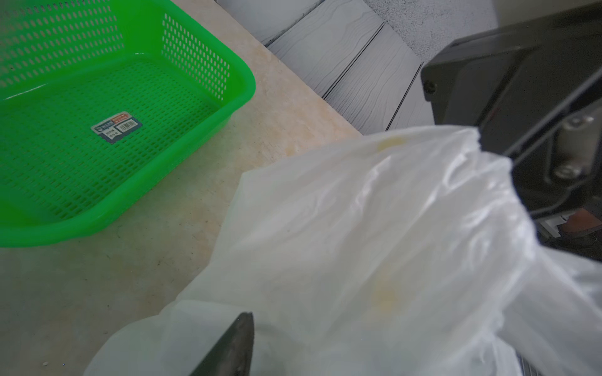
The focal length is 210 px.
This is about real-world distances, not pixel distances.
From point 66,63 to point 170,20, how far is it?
0.16 m

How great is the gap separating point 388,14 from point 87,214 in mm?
679

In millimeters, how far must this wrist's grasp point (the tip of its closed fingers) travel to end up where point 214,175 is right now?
326

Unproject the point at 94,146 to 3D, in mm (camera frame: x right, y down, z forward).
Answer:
(-302, -70, 297)

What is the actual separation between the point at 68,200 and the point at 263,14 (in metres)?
0.61

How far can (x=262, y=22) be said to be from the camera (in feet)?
1.97

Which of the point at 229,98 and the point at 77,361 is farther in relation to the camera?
the point at 229,98

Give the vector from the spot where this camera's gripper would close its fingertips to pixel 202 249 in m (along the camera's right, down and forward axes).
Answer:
(-0.155, 0.019, 0.213)

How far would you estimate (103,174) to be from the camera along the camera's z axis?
11.32 inches

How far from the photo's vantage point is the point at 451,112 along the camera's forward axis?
0.282 feet

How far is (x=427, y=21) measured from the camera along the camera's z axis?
1.639 feet

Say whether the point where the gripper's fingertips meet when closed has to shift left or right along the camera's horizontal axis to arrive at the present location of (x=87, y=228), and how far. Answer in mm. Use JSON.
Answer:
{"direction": "left", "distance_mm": 203}

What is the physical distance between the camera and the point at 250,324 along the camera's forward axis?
3.52 inches

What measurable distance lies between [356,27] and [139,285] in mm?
687

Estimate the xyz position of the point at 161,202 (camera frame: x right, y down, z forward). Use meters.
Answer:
(-0.216, 0.005, 0.308)

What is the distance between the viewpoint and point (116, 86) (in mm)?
348

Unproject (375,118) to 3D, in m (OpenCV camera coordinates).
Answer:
(0.219, -0.244, 0.684)

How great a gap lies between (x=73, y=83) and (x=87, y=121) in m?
0.07

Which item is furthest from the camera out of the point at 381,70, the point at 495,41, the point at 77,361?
the point at 381,70

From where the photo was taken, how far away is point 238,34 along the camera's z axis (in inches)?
22.08

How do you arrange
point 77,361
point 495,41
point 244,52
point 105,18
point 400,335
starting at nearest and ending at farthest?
point 400,335 → point 495,41 → point 77,361 → point 105,18 → point 244,52

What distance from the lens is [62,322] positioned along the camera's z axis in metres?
0.22

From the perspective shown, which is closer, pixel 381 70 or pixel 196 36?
pixel 196 36

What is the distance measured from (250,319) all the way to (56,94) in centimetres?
44.4

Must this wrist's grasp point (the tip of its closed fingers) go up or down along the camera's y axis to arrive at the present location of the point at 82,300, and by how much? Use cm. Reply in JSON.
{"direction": "down", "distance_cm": 5.4}

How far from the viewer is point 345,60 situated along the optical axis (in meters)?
0.60

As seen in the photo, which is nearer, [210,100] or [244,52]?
[210,100]
